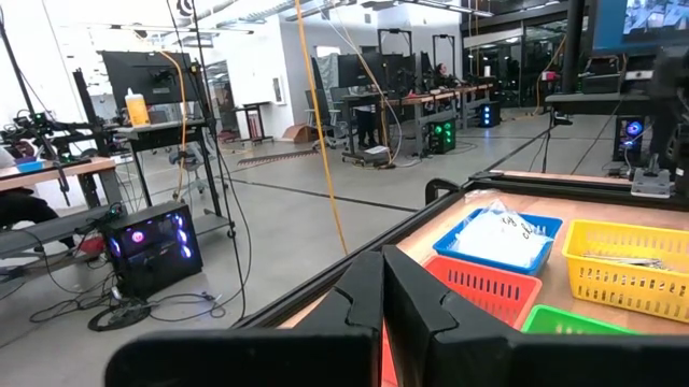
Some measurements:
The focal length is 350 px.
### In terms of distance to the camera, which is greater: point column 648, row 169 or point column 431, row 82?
point column 431, row 82

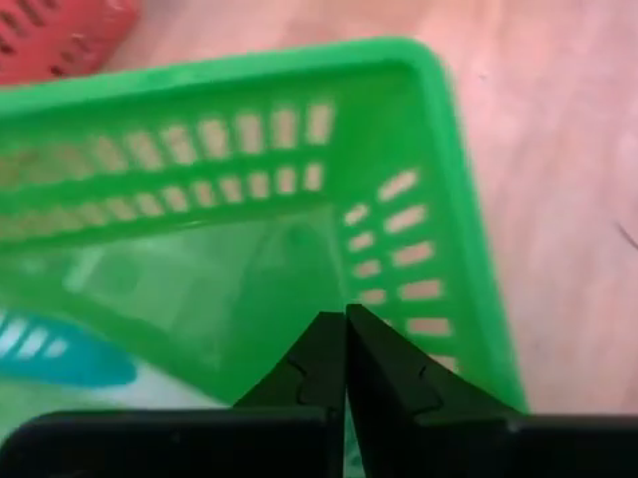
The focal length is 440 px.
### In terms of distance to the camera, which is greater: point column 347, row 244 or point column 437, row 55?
point column 437, row 55

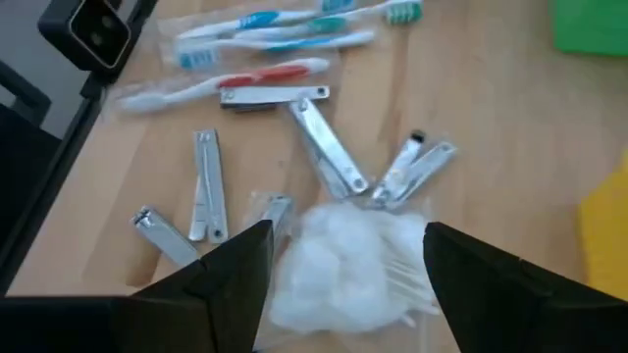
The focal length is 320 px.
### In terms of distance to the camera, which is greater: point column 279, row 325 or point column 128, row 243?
point column 128, row 243

